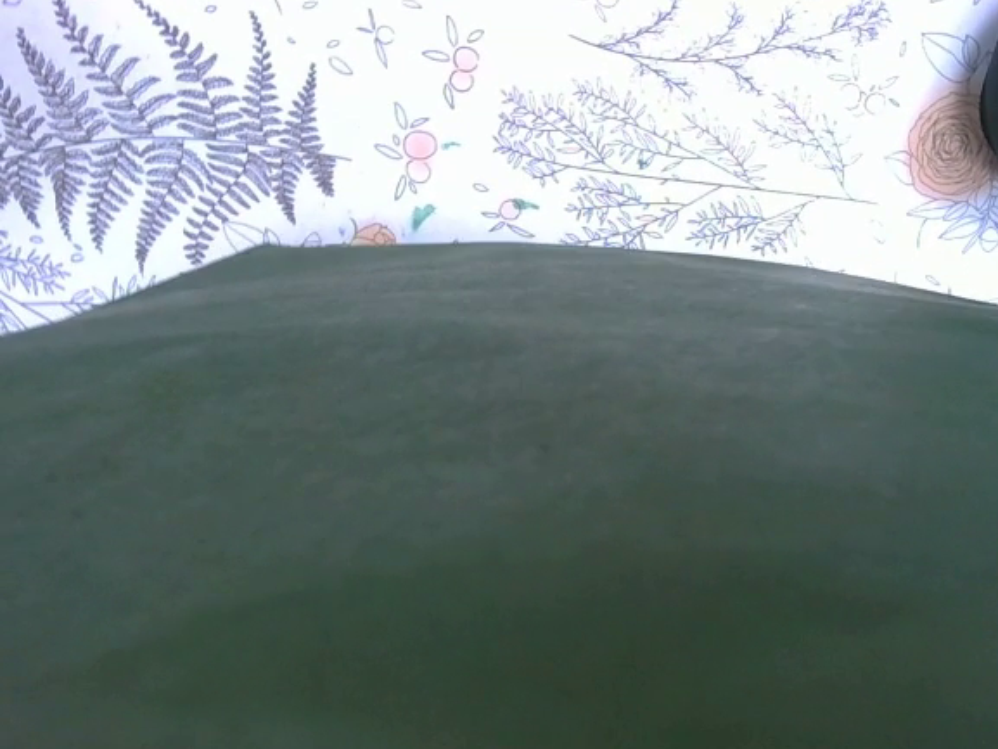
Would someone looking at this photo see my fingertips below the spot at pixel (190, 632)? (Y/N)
N

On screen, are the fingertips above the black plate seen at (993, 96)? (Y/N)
N

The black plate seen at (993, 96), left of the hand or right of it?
right

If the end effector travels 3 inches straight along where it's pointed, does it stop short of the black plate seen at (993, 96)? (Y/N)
Y

